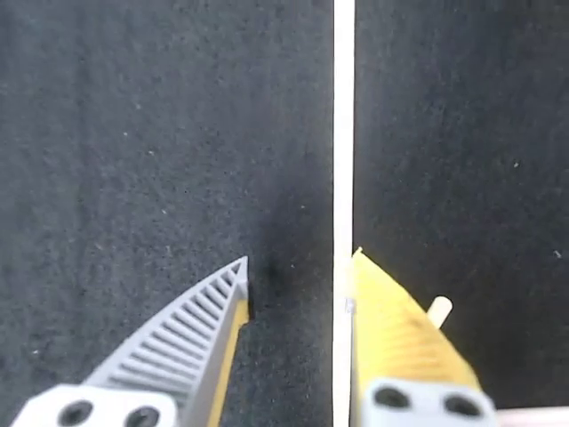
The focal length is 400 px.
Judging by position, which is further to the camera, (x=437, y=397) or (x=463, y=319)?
(x=463, y=319)

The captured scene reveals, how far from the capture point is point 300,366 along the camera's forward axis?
137mm

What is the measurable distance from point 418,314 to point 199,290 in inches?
2.21

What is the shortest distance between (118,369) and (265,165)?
7.1 centimetres

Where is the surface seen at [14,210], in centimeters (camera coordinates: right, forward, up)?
(-8.4, 13.1, 0.0)

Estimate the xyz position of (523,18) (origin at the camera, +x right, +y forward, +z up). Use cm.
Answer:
(7.5, 12.2, 5.8)

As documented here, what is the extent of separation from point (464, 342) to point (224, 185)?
96 millimetres

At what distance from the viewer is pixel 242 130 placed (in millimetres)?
127

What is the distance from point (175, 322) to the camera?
9.7cm

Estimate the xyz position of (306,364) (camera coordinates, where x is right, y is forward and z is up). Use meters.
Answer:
(0.011, 0.137, -0.053)

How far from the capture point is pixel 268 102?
12.6cm

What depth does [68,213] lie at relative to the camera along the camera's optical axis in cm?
13.1

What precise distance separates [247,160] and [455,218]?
2.74 inches

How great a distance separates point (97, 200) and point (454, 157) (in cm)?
11.5

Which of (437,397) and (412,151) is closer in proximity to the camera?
(437,397)

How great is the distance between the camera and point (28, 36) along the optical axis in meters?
0.124

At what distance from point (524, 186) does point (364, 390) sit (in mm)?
92

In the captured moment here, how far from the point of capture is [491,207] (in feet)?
0.427

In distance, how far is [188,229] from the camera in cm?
13.2

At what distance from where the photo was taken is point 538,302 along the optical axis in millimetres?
134
